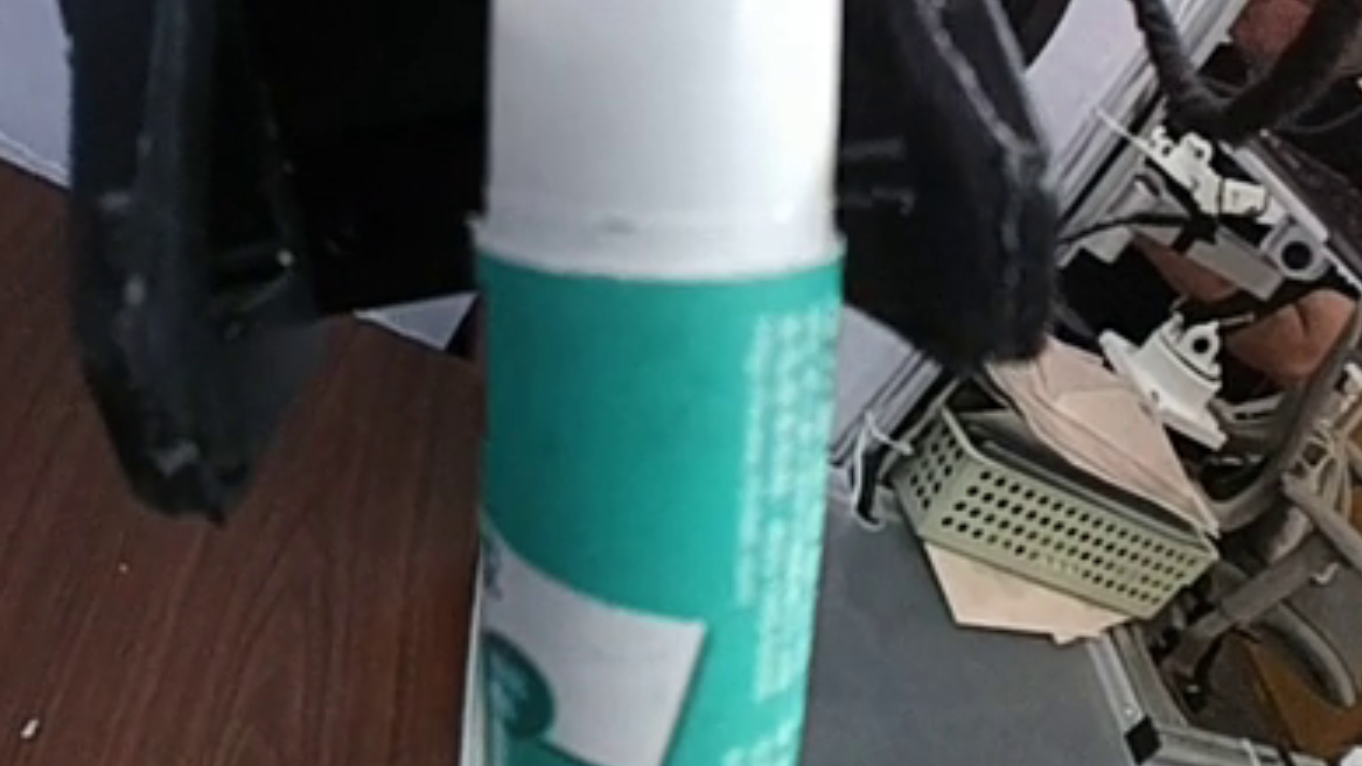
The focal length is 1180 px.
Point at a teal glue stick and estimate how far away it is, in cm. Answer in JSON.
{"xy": [656, 243], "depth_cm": 6.3}
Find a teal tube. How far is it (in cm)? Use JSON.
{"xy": [656, 403], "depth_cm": 6.5}
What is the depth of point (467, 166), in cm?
14.1
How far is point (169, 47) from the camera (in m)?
0.081
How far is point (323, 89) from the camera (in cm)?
13.4
